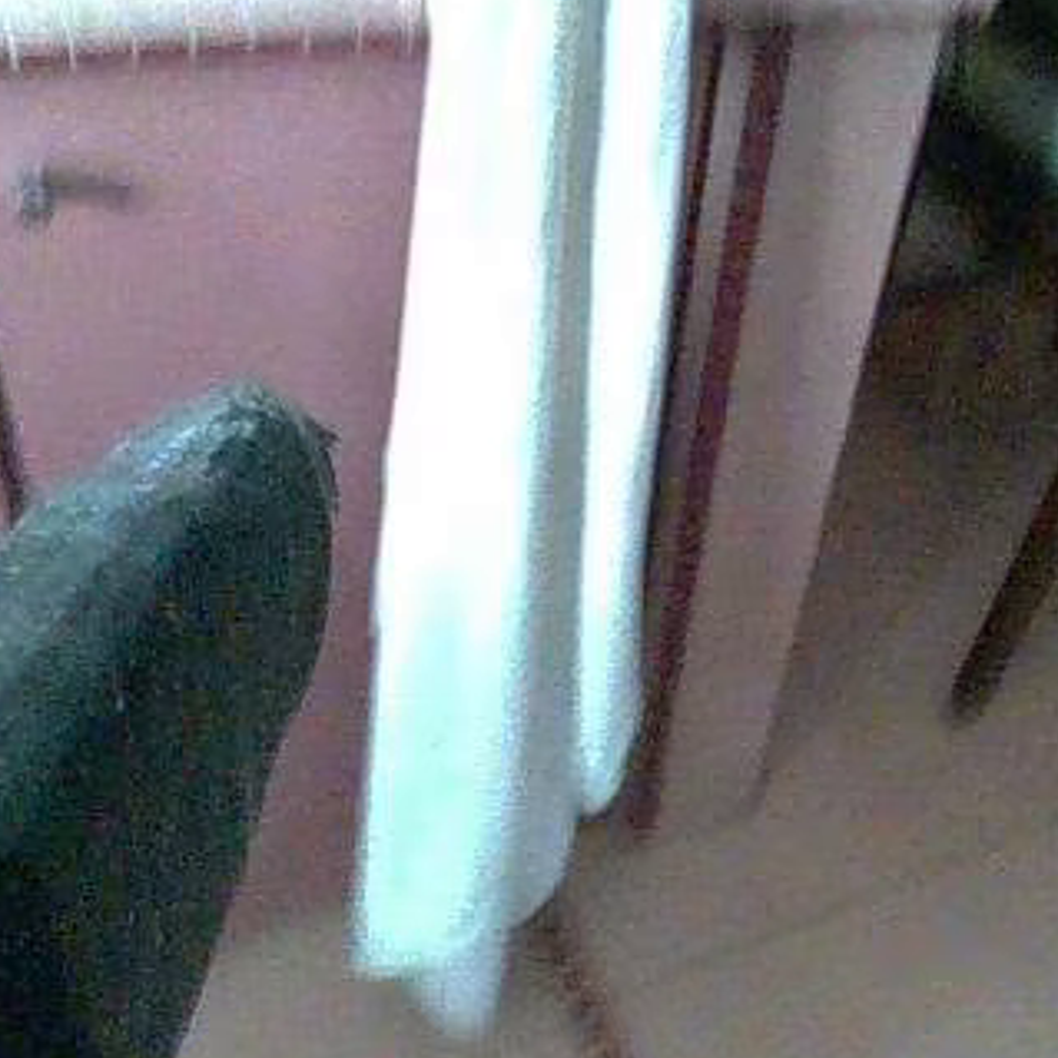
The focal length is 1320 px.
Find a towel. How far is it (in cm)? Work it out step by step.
Location: (522, 429)
Opposite edges: (406, 302), (664, 324)
Size in pixels = sqrt((664 - 406)**2 + (324 - 302)**2) = 259 px
True size ~ 10.8 cm
Distance = focal length * true size / size in pixels = 1320 * 10.8 / 259 = 55.0 cm
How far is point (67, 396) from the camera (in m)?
0.595
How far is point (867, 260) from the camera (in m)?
0.733
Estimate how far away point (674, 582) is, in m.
0.839
